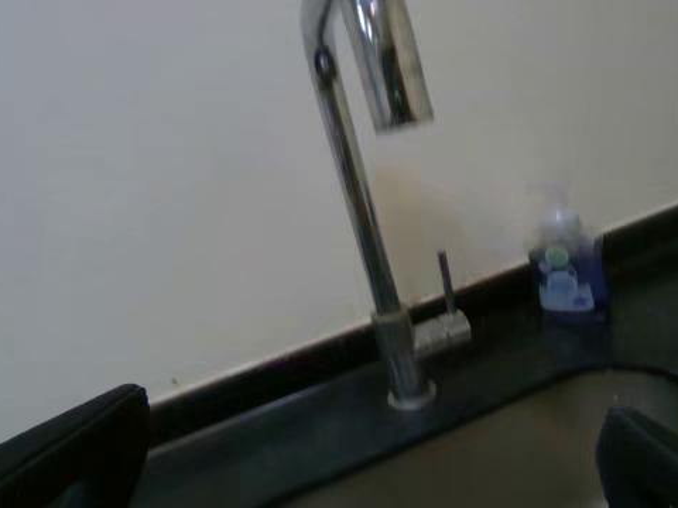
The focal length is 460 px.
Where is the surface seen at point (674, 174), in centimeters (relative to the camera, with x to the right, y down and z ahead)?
(45.4, -10.8, 59.0)

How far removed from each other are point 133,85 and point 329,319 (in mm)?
305

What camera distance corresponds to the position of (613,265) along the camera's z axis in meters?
0.576

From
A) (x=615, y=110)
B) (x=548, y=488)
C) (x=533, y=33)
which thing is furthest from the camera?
(x=615, y=110)

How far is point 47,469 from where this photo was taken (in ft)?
0.235

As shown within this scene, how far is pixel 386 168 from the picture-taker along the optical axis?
1.671 ft

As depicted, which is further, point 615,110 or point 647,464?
point 615,110

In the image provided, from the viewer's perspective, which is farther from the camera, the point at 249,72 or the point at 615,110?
the point at 615,110

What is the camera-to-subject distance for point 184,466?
0.463m

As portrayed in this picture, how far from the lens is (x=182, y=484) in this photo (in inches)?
17.28

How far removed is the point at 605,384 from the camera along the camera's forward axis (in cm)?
40.2

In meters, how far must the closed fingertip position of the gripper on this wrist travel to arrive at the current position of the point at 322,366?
0.435

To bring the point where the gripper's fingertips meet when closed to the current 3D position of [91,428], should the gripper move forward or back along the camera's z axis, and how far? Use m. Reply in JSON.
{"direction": "back", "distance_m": 0.018}

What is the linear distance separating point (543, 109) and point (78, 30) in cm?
48.5

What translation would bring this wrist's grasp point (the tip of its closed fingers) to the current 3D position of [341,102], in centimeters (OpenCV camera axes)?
(-0.6, -15.6, 28.2)

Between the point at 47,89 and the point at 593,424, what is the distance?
55.8 centimetres

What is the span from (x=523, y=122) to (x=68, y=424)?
21.85 inches

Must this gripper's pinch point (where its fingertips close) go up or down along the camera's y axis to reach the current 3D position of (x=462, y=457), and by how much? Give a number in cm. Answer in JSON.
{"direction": "down", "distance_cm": 13.9}

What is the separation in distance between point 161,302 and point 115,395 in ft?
1.373

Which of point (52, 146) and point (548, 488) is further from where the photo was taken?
point (52, 146)

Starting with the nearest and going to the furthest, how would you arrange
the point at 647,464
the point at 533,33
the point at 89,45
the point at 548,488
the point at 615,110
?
the point at 647,464 → the point at 548,488 → the point at 89,45 → the point at 533,33 → the point at 615,110

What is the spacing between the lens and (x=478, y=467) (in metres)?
0.365

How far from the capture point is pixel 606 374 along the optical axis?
408 mm

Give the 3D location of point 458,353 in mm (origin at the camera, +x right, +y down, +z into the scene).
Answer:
(132, 110, 501)

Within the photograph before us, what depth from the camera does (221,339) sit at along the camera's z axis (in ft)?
1.661

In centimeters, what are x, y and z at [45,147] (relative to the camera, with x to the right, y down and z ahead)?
(-26.5, -9.7, 44.0)

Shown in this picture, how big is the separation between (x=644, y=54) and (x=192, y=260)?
23.26 inches
